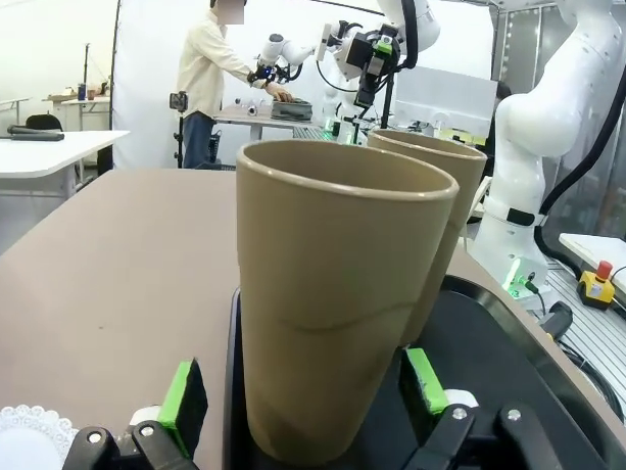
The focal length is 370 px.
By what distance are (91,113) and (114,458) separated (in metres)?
3.620

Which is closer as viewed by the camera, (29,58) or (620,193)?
(620,193)

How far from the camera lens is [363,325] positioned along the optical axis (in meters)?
0.128

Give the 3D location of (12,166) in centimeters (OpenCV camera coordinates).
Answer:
(-73.2, -17.2, 67.7)

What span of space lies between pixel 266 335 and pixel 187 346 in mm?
145

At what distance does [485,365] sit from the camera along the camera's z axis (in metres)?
0.269

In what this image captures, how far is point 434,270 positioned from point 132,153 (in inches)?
115.70

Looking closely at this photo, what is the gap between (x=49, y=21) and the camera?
290.9 centimetres

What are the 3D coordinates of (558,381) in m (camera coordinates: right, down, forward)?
(0.202, 0.119, 0.239)

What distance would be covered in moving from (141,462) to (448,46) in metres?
3.508

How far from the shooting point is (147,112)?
261.1 centimetres

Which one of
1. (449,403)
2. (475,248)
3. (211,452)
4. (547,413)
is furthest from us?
(475,248)

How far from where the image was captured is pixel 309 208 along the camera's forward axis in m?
0.108

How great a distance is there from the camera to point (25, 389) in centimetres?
17.8

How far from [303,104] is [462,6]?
2.129 m

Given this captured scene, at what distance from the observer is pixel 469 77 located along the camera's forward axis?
1.867 m

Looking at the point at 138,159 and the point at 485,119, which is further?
the point at 138,159

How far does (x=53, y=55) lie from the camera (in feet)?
10.027

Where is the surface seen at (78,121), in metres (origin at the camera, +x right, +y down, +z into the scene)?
(-2.191, -1.074, 2.853)

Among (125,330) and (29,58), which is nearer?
(125,330)

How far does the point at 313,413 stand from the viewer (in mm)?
149

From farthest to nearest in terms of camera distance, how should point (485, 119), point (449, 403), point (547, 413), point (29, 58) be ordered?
point (29, 58) > point (485, 119) > point (547, 413) > point (449, 403)

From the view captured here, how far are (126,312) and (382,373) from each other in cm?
22.3
